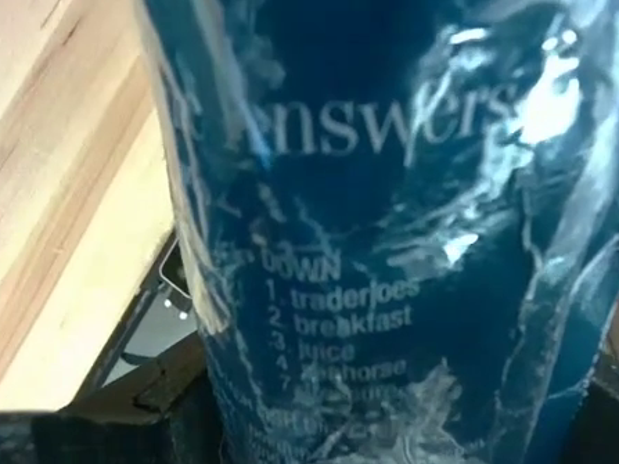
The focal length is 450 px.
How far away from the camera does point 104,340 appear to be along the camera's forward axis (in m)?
0.366

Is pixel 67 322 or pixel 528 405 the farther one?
pixel 67 322

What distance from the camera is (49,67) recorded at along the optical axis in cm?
25.3

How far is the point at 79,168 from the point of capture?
11.43 inches

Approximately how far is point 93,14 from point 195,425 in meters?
0.264

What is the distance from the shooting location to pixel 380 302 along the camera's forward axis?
5.4 cm

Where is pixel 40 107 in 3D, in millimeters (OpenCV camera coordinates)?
(-151, -70, 259)

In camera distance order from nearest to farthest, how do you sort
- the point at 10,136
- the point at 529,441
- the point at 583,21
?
the point at 583,21
the point at 529,441
the point at 10,136

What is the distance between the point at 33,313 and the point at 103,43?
0.182 metres

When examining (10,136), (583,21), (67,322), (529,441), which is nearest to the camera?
(583,21)

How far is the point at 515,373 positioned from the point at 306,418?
0.029m

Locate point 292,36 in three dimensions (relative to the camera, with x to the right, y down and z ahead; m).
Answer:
(-0.002, -0.019, 0.043)

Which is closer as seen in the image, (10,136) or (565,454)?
(565,454)

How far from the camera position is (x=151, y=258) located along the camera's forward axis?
36.8cm

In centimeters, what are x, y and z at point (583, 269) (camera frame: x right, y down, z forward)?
(3.5, 0.5, 5.5)

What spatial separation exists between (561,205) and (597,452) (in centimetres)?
4.0

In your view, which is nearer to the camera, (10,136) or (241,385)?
(241,385)

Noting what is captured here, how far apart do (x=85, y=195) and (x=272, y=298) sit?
28.7cm

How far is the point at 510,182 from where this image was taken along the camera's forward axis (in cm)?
5.0

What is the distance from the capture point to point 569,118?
0.157 ft

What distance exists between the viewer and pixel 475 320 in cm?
5.6

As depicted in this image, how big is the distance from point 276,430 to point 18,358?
324mm

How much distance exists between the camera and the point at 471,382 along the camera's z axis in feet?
0.193
